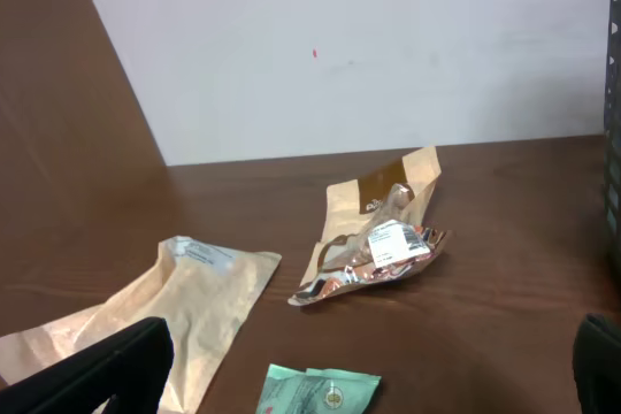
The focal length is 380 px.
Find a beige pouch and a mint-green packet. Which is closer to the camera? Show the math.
Beige pouch: at (199, 289), depth ≈ 34.8 cm
Mint-green packet: at (329, 391), depth ≈ 23.3 cm
Depths: 23.3 < 34.8
Closer: mint-green packet
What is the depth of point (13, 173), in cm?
48.1
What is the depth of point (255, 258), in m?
0.399
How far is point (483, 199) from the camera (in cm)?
45.7
